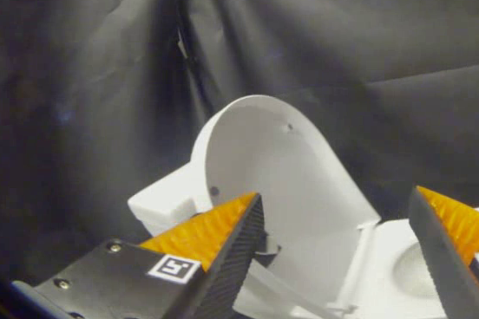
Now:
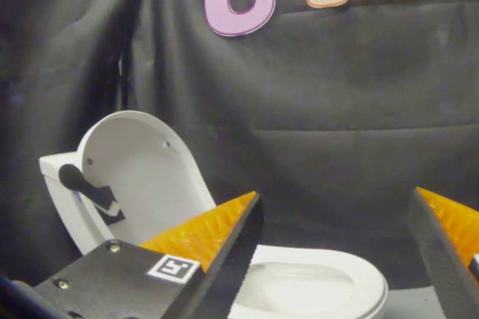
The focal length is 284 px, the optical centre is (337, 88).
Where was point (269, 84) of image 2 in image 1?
[381, 28]
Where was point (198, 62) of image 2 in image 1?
[281, 20]
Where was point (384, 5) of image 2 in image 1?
out of view
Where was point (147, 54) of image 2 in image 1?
[212, 25]
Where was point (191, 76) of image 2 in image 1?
[276, 37]
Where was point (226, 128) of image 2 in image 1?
[336, 88]
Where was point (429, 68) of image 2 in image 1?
out of view
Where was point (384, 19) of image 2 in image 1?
out of view
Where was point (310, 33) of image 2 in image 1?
out of view
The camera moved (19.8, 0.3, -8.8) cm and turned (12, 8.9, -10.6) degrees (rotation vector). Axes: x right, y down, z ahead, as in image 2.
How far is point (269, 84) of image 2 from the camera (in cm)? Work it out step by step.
Same point in image 1: (381, 28)
Lens distortion: too large to triangulate
Depth by eye ≈ 75.3 cm
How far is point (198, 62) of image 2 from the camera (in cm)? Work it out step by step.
Same point in image 1: (281, 20)
Lens distortion: too large to triangulate
Depth by eye ≈ 79.5 cm
